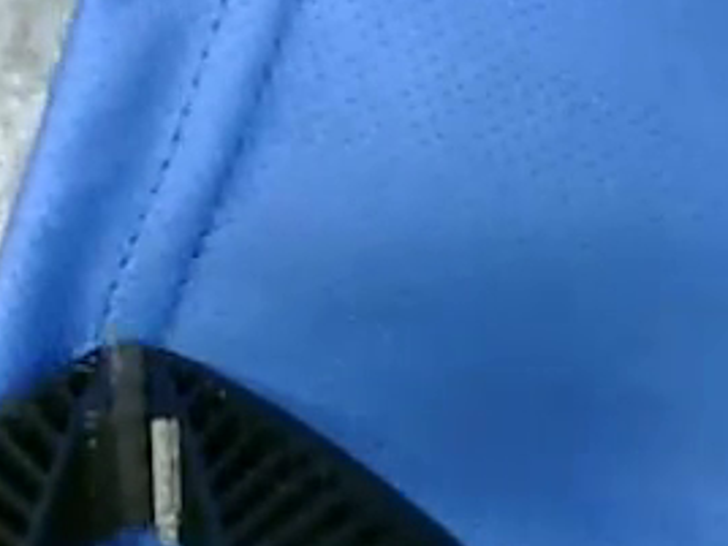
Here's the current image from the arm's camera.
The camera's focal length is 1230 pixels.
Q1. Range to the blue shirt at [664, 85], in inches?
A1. 4.7 inches

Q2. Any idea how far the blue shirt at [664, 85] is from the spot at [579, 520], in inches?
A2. 1.8 inches

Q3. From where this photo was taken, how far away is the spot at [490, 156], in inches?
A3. 4.7 inches

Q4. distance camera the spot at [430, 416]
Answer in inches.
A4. 5.0 inches

